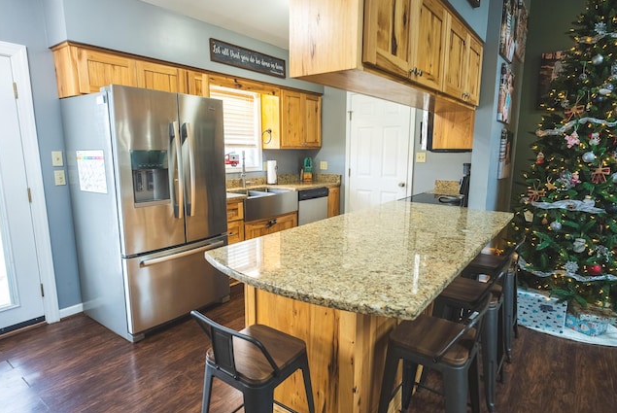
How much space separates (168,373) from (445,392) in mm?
1651

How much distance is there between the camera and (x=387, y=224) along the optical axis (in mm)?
1881

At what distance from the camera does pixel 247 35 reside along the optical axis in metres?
3.59

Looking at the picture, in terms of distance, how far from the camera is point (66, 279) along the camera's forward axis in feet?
8.97

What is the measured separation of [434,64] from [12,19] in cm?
280

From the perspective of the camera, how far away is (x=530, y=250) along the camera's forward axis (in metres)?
2.74

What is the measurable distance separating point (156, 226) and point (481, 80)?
2.67 metres

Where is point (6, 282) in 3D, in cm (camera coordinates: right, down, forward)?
(-221, 56, 250)

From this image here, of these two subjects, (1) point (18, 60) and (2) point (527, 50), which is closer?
(1) point (18, 60)

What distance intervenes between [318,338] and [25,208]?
8.09ft

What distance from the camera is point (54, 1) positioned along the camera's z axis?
7.75 feet

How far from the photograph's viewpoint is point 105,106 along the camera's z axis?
2184mm

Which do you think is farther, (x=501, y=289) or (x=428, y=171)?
(x=428, y=171)

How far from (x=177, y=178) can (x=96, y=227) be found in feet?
2.28

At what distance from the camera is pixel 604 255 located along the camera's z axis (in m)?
2.44

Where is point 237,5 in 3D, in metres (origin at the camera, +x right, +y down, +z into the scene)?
(-0.59, -1.68, 2.85)

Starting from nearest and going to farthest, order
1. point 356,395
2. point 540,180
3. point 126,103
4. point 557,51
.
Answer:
point 356,395 < point 126,103 < point 540,180 < point 557,51

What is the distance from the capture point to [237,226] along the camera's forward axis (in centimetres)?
323

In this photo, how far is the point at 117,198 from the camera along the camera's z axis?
2246 mm

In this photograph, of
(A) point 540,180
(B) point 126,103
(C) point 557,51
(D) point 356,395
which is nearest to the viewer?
(D) point 356,395

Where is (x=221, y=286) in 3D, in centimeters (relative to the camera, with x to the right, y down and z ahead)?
(-76, 69, 295)

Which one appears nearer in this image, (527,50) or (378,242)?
(378,242)

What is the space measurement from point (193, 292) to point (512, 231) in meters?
2.67
